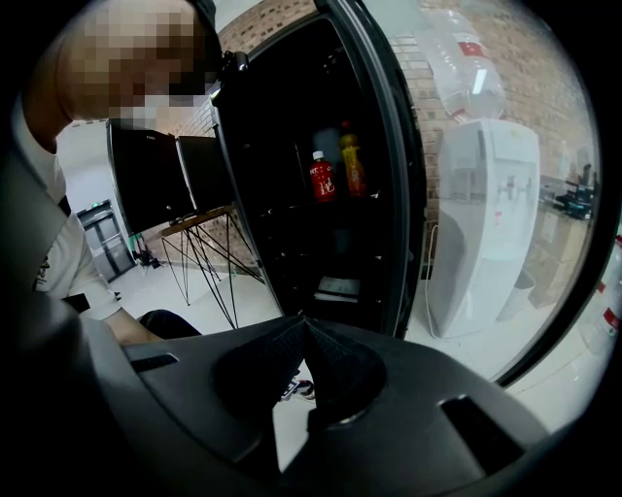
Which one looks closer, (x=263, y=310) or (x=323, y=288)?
(x=323, y=288)

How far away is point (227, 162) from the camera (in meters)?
0.301

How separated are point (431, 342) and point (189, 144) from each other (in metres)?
1.659

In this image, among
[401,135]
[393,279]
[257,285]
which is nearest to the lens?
[401,135]

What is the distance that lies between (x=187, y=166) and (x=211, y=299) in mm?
1131

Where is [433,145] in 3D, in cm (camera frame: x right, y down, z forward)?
(63.5, -52.4, 53.4)

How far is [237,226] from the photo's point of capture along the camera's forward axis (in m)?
1.164

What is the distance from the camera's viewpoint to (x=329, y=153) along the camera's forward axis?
47.4 cm

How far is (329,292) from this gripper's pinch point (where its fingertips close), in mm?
518

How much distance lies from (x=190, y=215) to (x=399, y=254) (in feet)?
2.941

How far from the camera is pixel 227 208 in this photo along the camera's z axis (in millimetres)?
707

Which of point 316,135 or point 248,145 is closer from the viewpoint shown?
point 248,145

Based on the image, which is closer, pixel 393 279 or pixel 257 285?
pixel 393 279

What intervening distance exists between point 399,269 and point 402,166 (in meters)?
0.112

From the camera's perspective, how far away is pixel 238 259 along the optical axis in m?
1.369

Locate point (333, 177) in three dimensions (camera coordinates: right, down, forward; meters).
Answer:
(0.064, -0.198, 0.395)

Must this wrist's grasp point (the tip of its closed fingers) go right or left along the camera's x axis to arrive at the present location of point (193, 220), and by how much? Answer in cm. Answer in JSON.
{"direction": "left", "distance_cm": 49.7}

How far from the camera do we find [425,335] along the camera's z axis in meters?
0.561

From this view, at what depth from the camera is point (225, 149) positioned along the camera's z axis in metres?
0.288

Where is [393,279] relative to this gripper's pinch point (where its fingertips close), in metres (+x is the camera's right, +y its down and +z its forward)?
(0.109, -0.012, 0.061)

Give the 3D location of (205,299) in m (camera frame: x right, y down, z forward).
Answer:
(-1.014, 0.513, 1.180)

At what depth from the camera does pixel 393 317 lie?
0.195 meters

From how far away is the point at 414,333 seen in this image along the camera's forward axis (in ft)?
1.944

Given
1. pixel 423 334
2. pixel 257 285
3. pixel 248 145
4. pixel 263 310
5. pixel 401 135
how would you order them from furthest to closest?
pixel 257 285, pixel 263 310, pixel 423 334, pixel 248 145, pixel 401 135

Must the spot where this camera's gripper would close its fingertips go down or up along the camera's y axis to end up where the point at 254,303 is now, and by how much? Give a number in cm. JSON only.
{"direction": "down", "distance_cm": 40.3}

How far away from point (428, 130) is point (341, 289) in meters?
0.916

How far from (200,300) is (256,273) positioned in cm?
62.9
